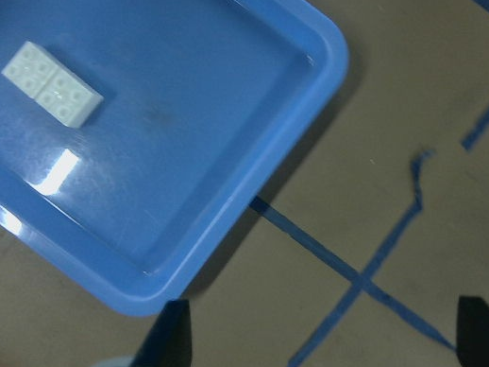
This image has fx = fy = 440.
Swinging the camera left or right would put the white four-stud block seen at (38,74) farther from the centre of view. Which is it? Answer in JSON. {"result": "right"}
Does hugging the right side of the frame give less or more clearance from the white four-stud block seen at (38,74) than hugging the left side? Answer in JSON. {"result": "more"}
